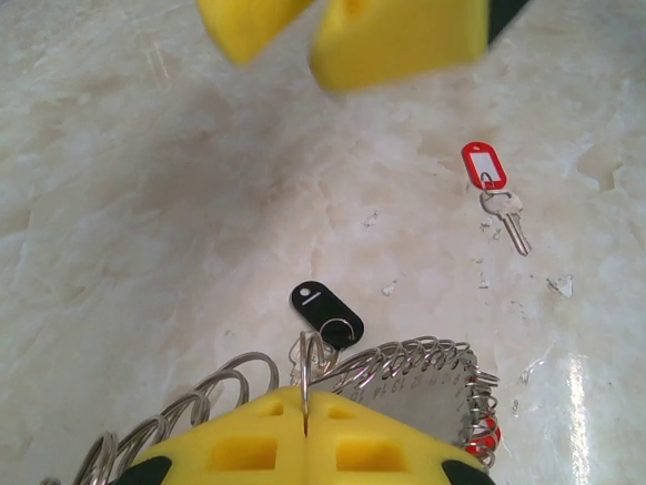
1. Depth difference? point (x=291, y=13) vs. point (x=320, y=72).
A. 5.3 cm
B. 3.1 cm
C. 15.3 cm
D. 9.0 cm
B
2. Find the depth of point (x=204, y=440).
A. 6.8 cm
B. 13.5 cm
A
3. At what distance from the camera does point (x=577, y=168) appear?
A. 118.2 cm
B. 30.8 cm
C. 60.3 cm
D. 231.5 cm
B
4. What's the straight distance from point (x=577, y=168) over to point (x=404, y=243)?
A. 6.9 cm
B. 14.1 cm
C. 3.4 cm
B
5. distance from camera to point (x=327, y=251)?
A. 39.3 cm
B. 57.4 cm
C. 26.9 cm
D. 18.4 cm
C
6. Which has the larger distance to the camera, point (x=404, y=243) or point (x=626, y=81)?
A. point (x=626, y=81)
B. point (x=404, y=243)
A
7. How far does point (x=327, y=251) sit from point (x=204, y=440)?
A. 20.3 cm
B. 44.5 cm
A
8. Please give distance of point (x=320, y=72) from point (x=626, y=81).
A. 38.4 cm
B. 17.8 cm
A
